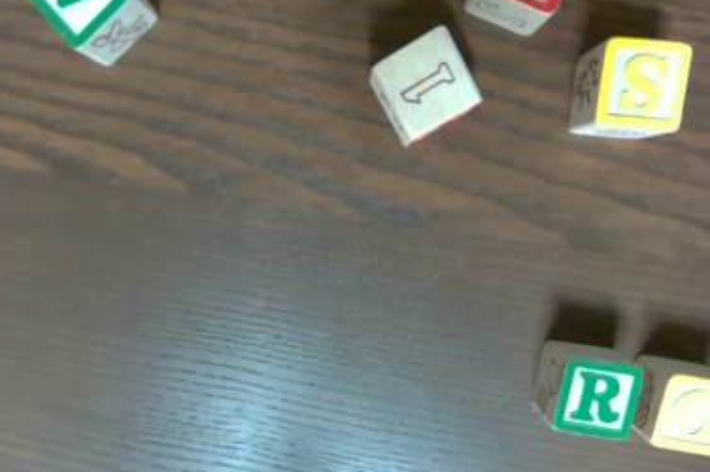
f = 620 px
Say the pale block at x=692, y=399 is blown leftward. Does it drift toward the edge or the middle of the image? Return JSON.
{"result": "the middle"}

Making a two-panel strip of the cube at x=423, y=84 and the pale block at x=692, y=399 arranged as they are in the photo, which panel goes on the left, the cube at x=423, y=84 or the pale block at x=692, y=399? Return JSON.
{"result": "the cube"}

